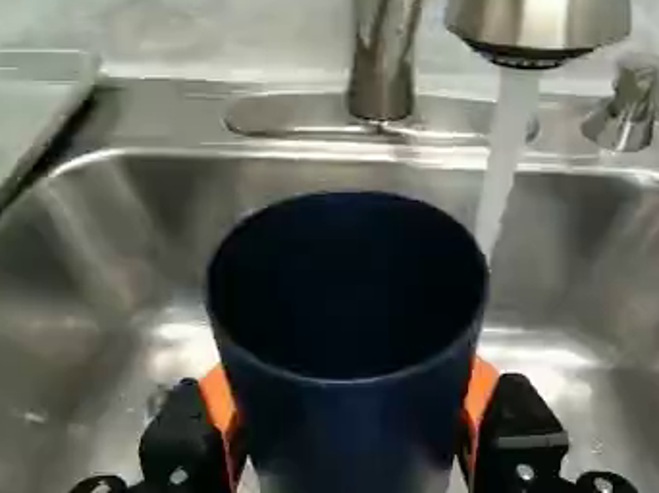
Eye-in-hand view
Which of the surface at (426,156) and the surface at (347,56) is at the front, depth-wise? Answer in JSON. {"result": "surface at (426,156)"}
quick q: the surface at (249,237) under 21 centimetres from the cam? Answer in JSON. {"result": true}
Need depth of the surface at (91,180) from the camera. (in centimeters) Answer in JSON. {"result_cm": 38.9}
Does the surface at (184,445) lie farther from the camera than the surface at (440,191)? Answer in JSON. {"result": false}
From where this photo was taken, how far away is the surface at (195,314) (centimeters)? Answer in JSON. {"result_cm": 48.7}
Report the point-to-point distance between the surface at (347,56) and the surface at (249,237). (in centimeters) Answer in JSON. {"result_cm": 33.8}
